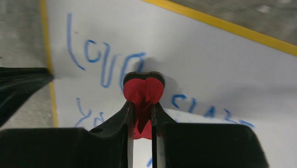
How far from the camera would you say the whiteboard at (217, 67) is? Use m.

around 0.117 metres

How far from the camera would you say the surface at (222, 63) is? Use m.

around 0.115 metres

How far from the camera would you say the surface at (56, 39) is? Use m.

around 0.163 metres

How far from the camera would you say the red heart-shaped eraser at (143, 89) is? Use m.

around 0.128 metres

